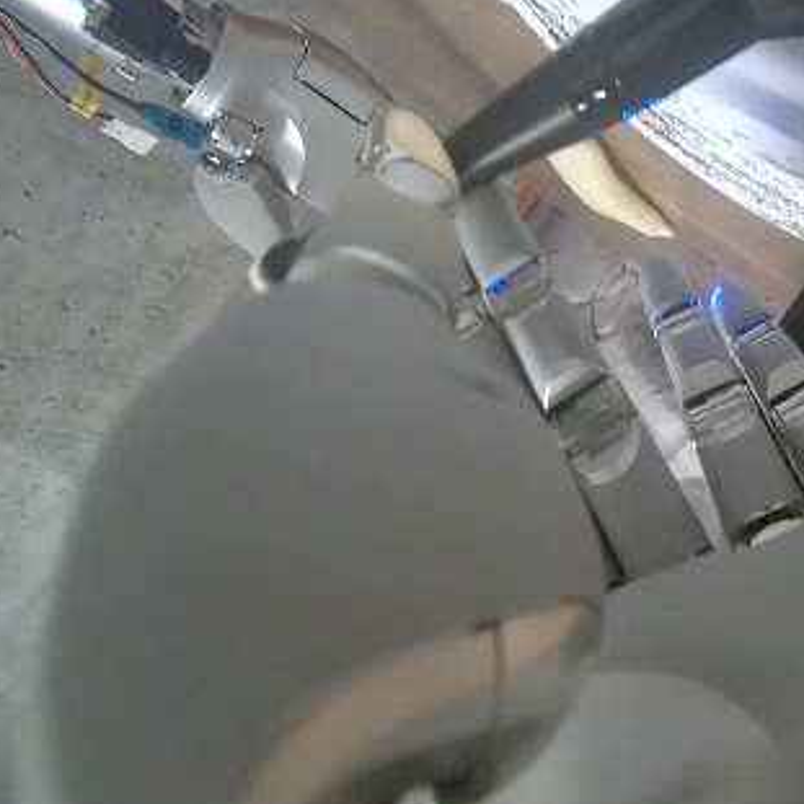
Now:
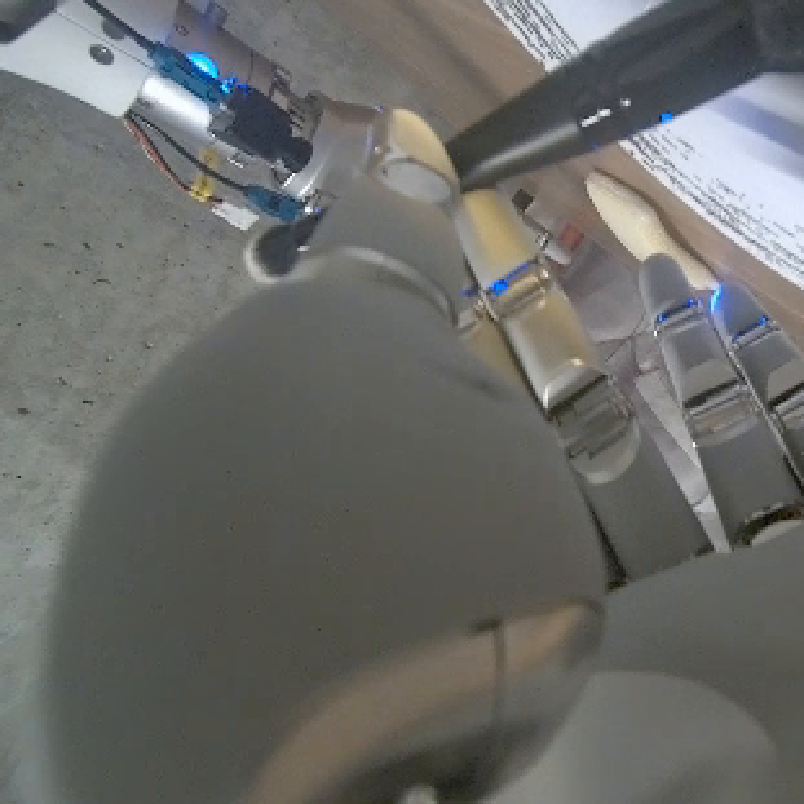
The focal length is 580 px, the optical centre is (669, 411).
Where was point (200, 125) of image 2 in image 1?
[75, 23]
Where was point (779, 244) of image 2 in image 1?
[716, 153]
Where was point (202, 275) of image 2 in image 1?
[124, 230]
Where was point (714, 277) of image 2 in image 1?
[664, 223]
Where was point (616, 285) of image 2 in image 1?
[575, 248]
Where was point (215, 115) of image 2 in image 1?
[89, 8]
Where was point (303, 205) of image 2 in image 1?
[210, 129]
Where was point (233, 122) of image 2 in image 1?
[109, 16]
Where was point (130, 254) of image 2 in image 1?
[40, 204]
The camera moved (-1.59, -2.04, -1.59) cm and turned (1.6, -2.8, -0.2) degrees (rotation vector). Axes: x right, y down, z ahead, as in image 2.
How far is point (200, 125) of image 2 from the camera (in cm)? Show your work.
Match in image 1: (75, 23)
Lens distortion: small, but non-square pixels can throw off triangulation
Depth by eye ≈ 29.8 cm
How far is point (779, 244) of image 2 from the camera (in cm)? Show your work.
Match in image 1: (716, 153)
Lens distortion: small, but non-square pixels can throw off triangulation
Depth by eye ≈ 23.3 cm
